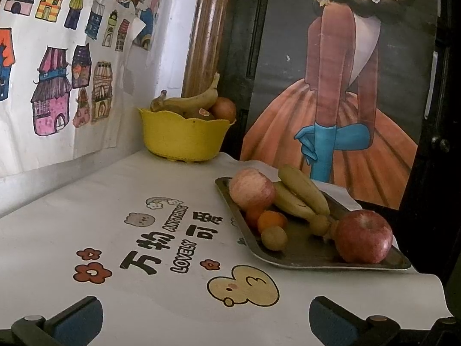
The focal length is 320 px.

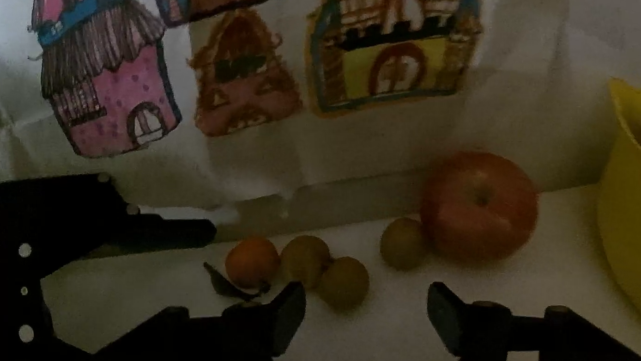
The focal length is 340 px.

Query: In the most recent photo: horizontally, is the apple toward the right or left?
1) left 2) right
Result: 2
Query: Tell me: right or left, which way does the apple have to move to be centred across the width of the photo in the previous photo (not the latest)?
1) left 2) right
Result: 1
